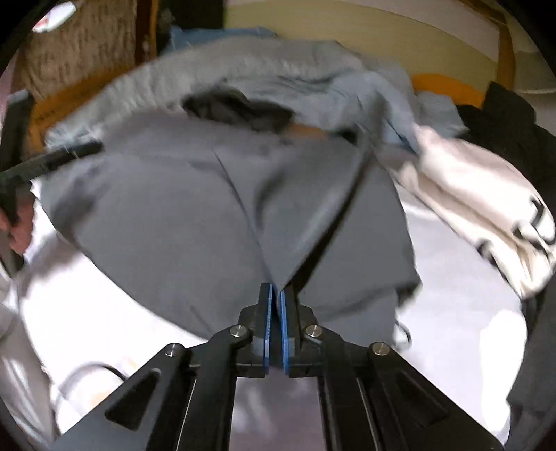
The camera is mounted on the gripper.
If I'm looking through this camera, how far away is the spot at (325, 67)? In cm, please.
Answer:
The spot at (325, 67) is at a depth of 51.9 centimetres.
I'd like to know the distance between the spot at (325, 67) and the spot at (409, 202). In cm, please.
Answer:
The straight-line distance between the spot at (325, 67) and the spot at (409, 202) is 56.5 centimetres.
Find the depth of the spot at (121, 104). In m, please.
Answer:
The distance from the camera to the spot at (121, 104) is 0.557 metres.
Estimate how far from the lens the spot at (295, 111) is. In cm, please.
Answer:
Measured from the camera, the spot at (295, 111) is 42.9 centimetres away.
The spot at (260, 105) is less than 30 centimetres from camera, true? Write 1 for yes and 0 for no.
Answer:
0
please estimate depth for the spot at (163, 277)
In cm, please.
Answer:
The spot at (163, 277) lies at roughly 14.7 centimetres from the camera.
